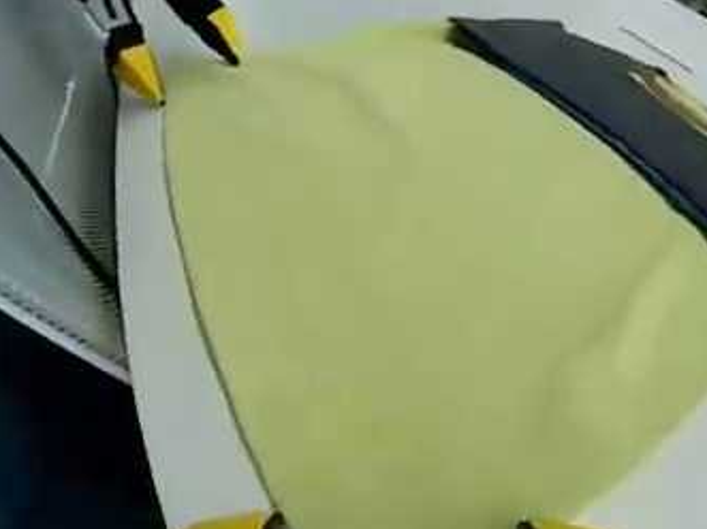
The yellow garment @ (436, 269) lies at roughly 17.1 cm from the camera.
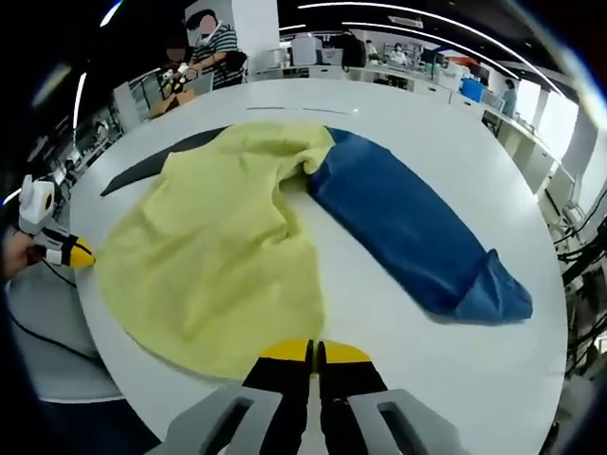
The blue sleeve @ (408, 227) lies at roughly 16.8 cm from the camera.
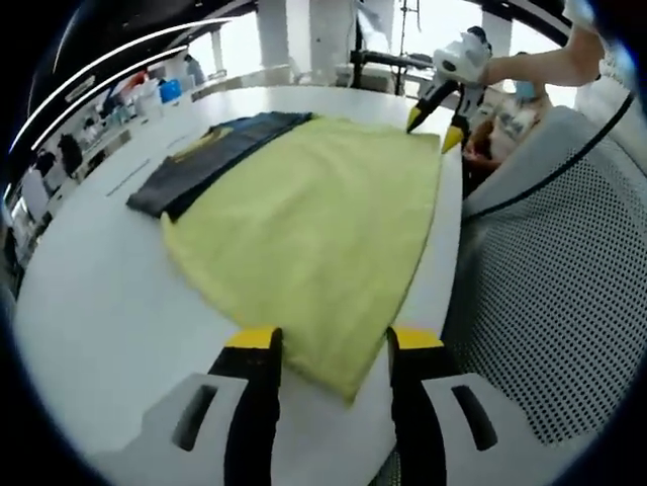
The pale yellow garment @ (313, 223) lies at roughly 18.5 cm from the camera.
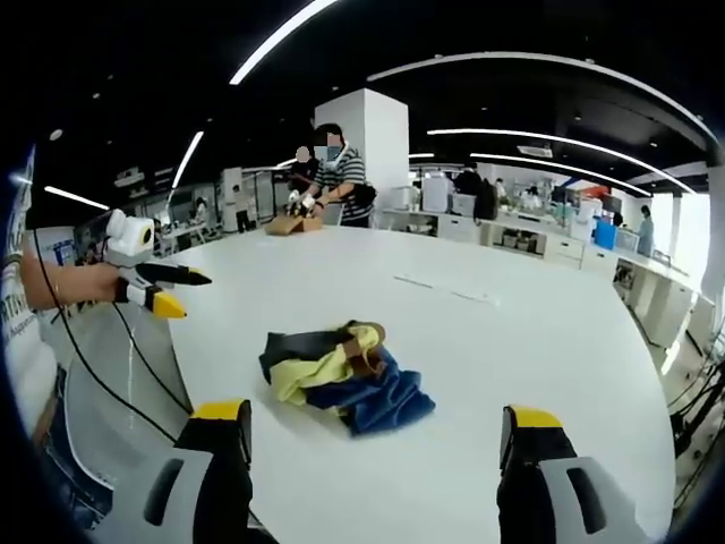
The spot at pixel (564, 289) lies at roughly 57.9 cm from the camera.
